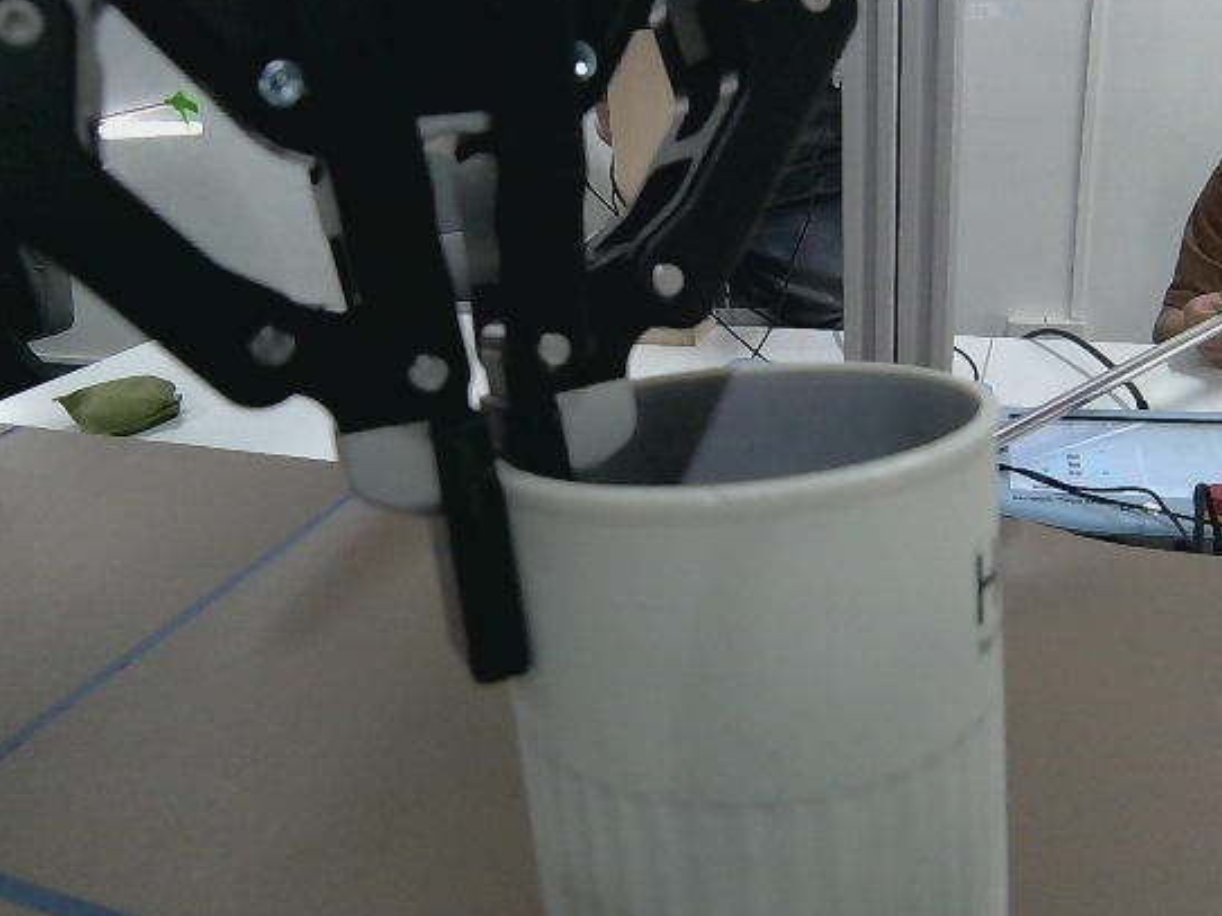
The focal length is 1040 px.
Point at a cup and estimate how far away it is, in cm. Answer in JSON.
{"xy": [759, 696], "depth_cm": 13.3}
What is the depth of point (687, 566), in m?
0.13
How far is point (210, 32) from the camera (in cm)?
12.4
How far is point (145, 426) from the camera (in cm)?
120.6
